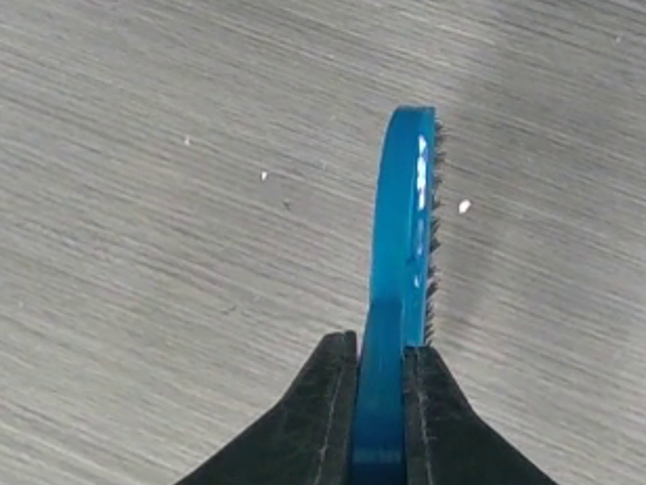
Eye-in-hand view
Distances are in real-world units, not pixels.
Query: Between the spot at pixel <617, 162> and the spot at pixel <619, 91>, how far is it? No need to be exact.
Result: In the real scene, the spot at pixel <619, 91> and the spot at pixel <617, 162> are separated by 3cm, point to point.
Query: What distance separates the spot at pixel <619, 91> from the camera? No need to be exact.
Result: The distance between the camera and the spot at pixel <619, 91> comes out to 30cm.
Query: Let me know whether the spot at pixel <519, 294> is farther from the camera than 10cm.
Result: Yes.
